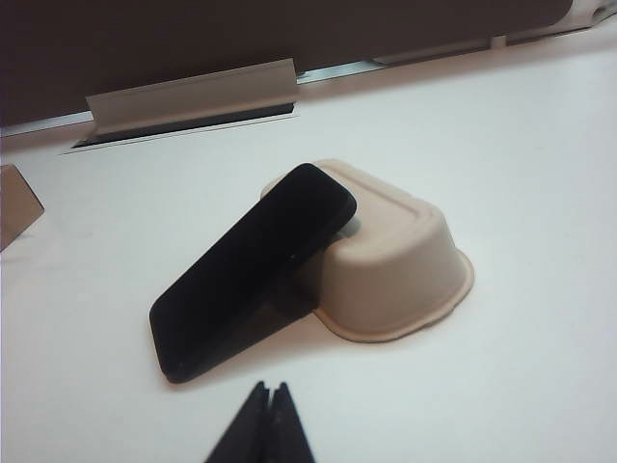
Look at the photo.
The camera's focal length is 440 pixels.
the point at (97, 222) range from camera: 19.0 inches
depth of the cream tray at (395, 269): 10.4 inches
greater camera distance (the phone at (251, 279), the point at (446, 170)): The point at (446, 170)
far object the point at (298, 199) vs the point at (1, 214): The point at (1, 214)
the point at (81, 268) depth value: 16.2 inches
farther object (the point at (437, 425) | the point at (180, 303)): The point at (180, 303)
